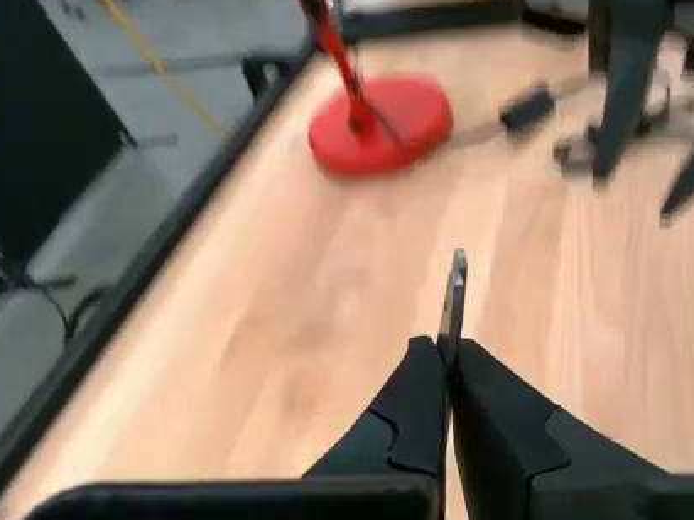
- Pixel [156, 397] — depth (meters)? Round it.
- 0.4 m
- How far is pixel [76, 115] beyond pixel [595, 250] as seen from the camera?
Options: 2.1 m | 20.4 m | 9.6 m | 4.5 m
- 2.1 m
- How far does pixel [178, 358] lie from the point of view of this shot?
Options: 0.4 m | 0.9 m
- 0.4 m
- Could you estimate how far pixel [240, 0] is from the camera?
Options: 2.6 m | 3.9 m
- 3.9 m
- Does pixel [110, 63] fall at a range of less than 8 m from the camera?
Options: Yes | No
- Yes
